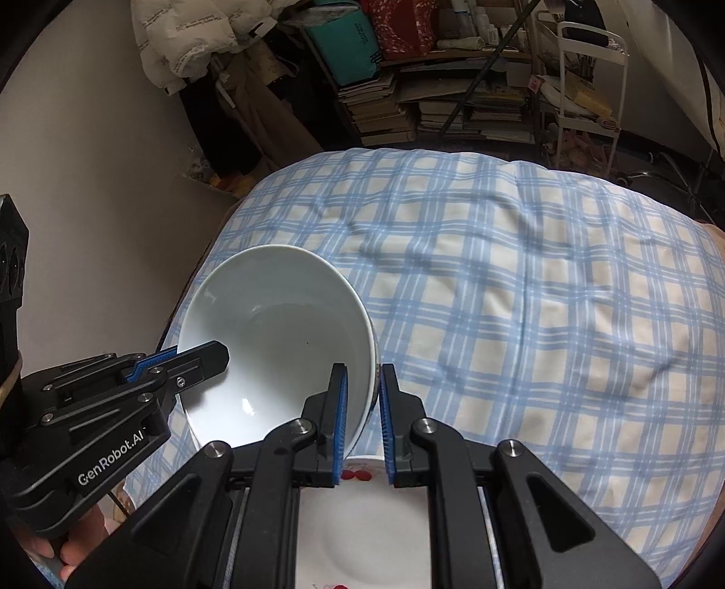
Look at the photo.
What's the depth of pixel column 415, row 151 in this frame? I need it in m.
Close to 0.39 m.

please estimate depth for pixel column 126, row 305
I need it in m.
About 0.84 m.

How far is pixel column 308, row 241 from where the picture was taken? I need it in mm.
It's about 358 mm away.

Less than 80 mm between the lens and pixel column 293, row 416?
no

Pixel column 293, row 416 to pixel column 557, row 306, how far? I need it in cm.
Roughly 23 cm in a straight line.

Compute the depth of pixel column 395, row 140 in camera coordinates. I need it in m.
Pixel column 395, row 140 sits about 0.91 m away.

